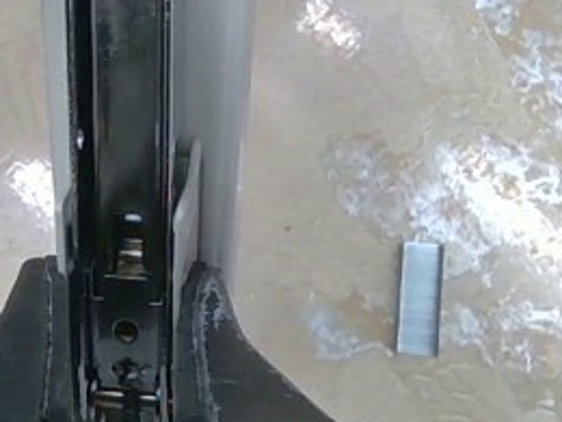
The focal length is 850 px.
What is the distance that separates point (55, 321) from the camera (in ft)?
0.360

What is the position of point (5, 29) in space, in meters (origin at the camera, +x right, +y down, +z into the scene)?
(-0.104, -0.069, 0.308)

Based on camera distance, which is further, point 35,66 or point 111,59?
point 35,66

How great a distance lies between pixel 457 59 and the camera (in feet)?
0.947

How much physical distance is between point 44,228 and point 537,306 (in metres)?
0.166

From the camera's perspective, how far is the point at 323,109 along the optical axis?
0.292 meters

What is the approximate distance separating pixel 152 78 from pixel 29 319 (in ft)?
0.122

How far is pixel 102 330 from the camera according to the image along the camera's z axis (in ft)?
0.418

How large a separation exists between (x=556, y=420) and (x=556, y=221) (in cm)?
6.1

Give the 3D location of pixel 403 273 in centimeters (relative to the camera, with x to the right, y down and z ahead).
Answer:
(3.8, 2.0, 28.5)

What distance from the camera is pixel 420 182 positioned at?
287mm

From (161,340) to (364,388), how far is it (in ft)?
0.543

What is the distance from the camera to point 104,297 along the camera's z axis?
12.7 cm

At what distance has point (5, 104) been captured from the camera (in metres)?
0.306

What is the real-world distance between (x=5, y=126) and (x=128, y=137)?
202mm

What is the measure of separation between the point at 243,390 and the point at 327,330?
19.9 cm

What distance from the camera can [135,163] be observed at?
122 millimetres

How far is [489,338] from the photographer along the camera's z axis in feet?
0.923

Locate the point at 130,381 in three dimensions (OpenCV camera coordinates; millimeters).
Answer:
(-23, 26, 131)
